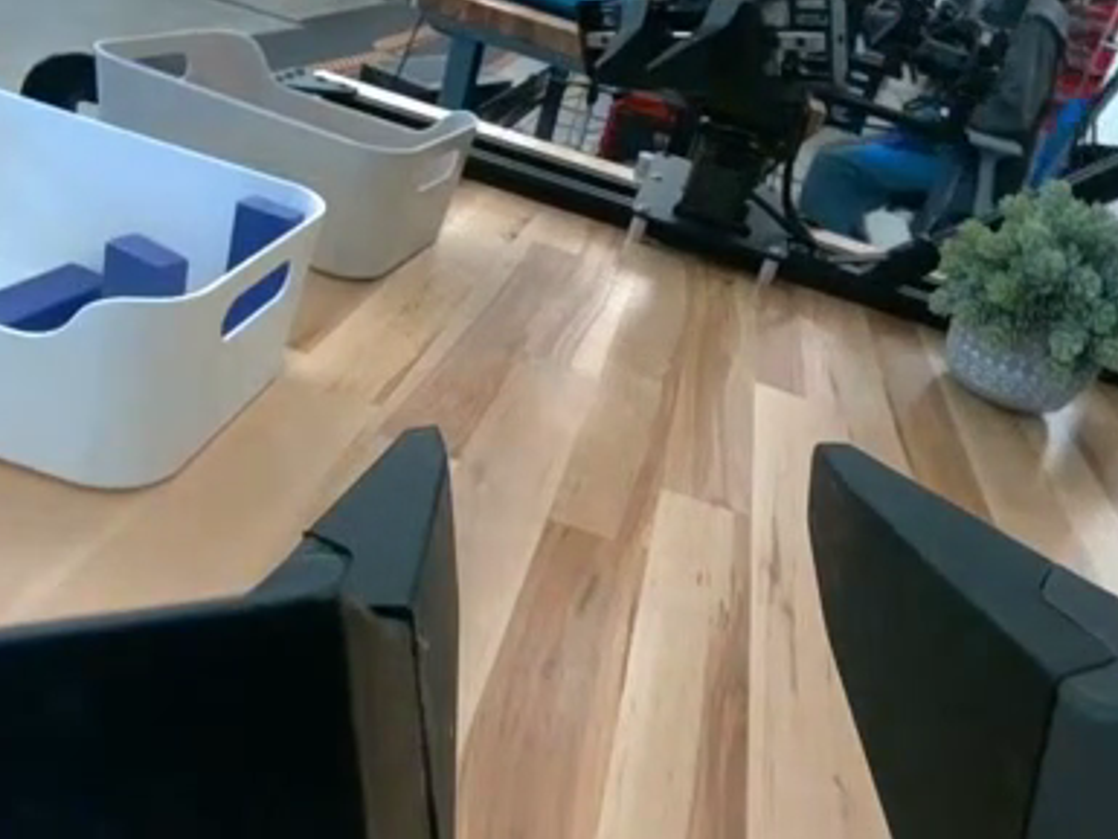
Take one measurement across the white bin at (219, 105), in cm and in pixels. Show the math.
True size ≈ 20.0 cm
Edges: (100, 88), (445, 210)
Size in the image = √((445 - 100)² + (210 - 88)²) = 366 px
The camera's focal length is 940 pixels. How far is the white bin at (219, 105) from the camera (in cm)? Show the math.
Depth = focal length × true size / size in the image = 940 × 20.0 / 366 = 51.4 cm
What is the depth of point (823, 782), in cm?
30.6
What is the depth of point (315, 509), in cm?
35.4
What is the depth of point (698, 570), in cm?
38.9
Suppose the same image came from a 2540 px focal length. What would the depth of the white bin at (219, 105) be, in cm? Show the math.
Depth = focal length × true size / size in the image = 2540 × 20.0 / 366 = 138.8 cm
